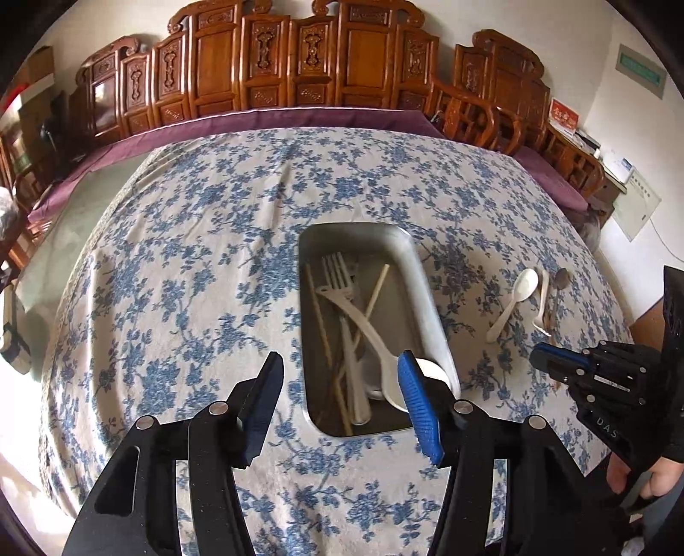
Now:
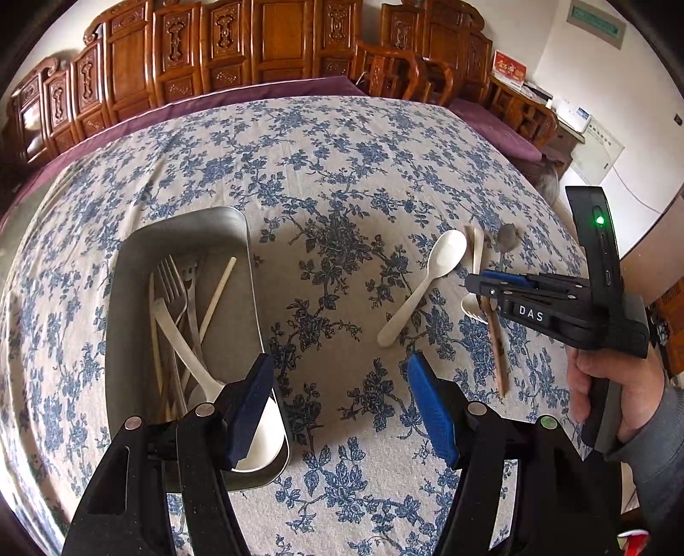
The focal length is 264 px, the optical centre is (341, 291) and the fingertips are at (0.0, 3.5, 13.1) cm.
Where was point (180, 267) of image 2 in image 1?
[342, 264]
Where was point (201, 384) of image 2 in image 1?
[383, 353]
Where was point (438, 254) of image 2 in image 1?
[518, 285]
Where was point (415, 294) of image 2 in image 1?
[506, 311]
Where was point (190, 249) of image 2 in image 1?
[349, 251]
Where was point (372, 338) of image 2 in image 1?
[482, 337]
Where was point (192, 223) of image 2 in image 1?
[361, 231]
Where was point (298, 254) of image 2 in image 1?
[430, 270]
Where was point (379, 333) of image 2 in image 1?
[486, 334]
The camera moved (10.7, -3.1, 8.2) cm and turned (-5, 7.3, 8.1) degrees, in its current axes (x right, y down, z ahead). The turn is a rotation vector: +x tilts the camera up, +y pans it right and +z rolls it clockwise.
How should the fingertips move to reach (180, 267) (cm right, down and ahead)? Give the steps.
In image 1: (342, 264)
Lens distortion: too large to triangulate
Depth by eye ≈ 21.2 cm
Right of the camera ≈ -15.1 cm
Down from the camera ≈ -2.2 cm
From the fingertips = (right, down, depth) − fingertips = (-15.1, -2.2, 21.2) − (0.0, 3.5, 13.1) = (-15.1, -5.7, 8.1) cm
If I closed now, would that point be between the fingertips? no
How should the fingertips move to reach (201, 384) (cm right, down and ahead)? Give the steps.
In image 1: (383, 353)
Lens distortion: too large to triangulate
Depth by eye ≈ 15.5 cm
Right of the camera ≈ -9.6 cm
Down from the camera ≈ 6.4 cm
From the fingertips = (right, down, depth) − fingertips = (-9.6, 6.4, 15.5) − (0.0, 3.5, 13.1) = (-9.6, 2.9, 2.4) cm
If I closed now, would that point be between the fingertips? no
